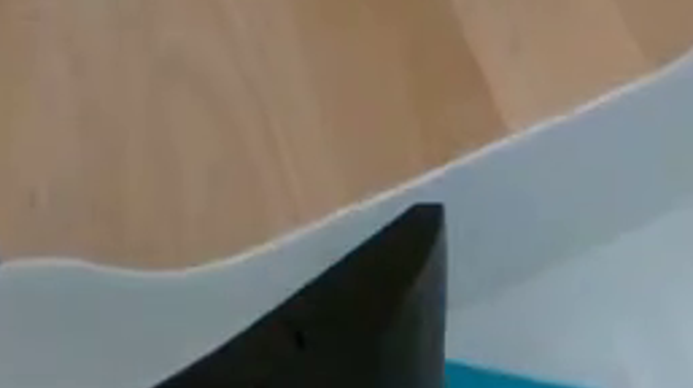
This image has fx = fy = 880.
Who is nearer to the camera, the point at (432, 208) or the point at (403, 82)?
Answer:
The point at (432, 208).
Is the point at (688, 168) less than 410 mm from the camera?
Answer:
Yes.
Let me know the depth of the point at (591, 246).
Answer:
211 mm.
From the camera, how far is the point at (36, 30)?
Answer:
301 mm.
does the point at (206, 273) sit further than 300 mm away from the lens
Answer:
No.
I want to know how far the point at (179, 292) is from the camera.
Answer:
170 mm.
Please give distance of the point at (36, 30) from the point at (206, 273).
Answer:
165 mm.
